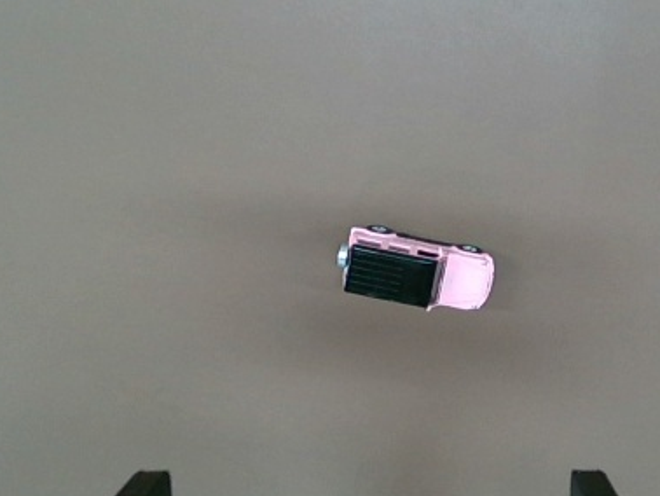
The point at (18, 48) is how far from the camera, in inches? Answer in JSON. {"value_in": 23.5}
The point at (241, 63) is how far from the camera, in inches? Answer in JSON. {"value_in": 22.4}
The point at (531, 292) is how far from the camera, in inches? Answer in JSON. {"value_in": 22.9}
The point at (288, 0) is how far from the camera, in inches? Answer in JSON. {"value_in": 21.5}
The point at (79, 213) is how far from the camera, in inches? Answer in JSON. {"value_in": 24.8}
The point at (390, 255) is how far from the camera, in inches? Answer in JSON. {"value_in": 21.3}
